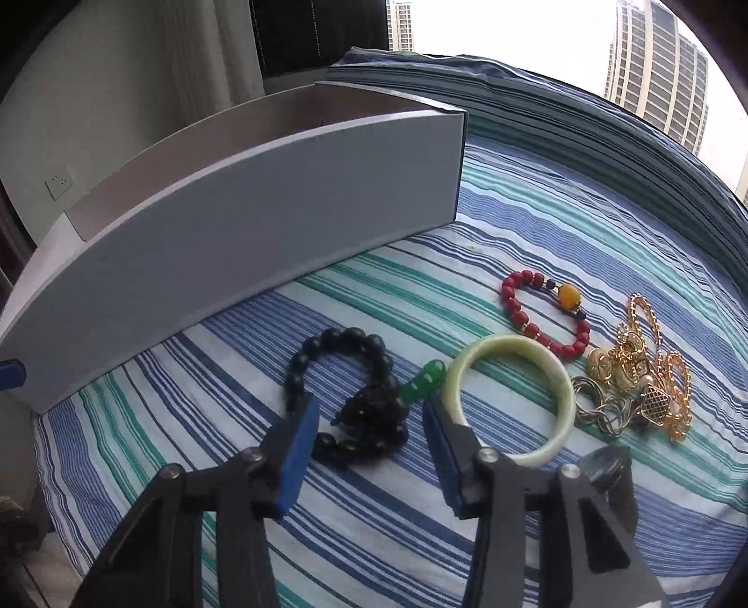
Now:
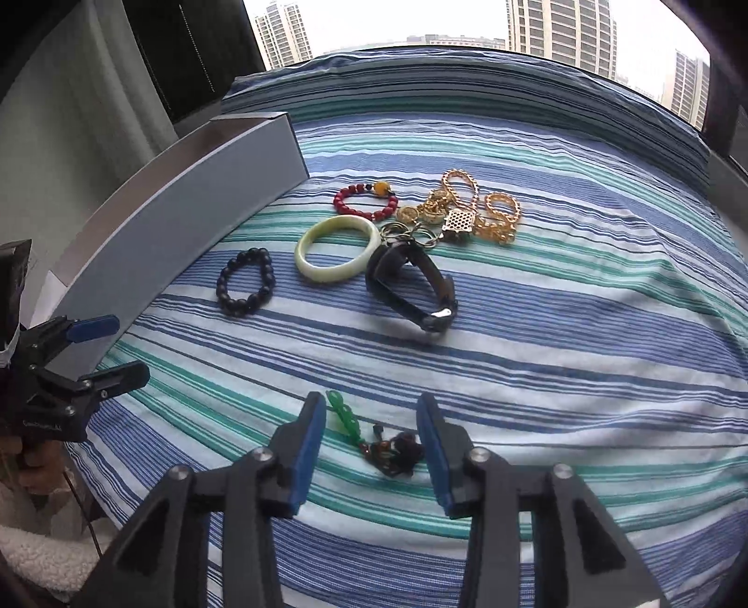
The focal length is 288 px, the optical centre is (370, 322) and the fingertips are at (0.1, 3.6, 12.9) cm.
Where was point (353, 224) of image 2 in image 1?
[538, 359]
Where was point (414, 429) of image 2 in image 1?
out of view
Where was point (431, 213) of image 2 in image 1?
[626, 374]
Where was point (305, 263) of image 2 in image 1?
[460, 414]
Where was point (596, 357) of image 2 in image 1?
out of view
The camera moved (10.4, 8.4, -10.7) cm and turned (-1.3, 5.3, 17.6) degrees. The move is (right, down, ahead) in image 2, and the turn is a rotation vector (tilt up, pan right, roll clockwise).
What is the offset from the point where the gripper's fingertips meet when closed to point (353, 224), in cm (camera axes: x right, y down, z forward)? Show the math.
Same point in image 1: (538, 359)
Lens distortion: too large to triangulate
Depth ~ 26.6 cm
Right of the camera ~ -1.7 cm
Down from the camera ~ -9.5 cm
From the fingertips = (right, down, depth) - fingertips = (-1.7, -9.5, 26.6) - (0.1, 3.6, 12.9) = (-1.8, -13.1, 13.7) cm
Between the fingers? no
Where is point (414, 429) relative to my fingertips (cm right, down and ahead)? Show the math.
Same point in image 1: out of view, so can't triangulate
Depth ~ 16.4 cm
Right of the camera ~ 2.6 cm
Down from the camera ~ 6.5 cm
From the fingertips = (right, down, depth) - fingertips = (2.6, 6.5, 16.4) - (0.1, 3.6, 12.9) = (2.5, 2.9, 3.5) cm
Between the fingers? no
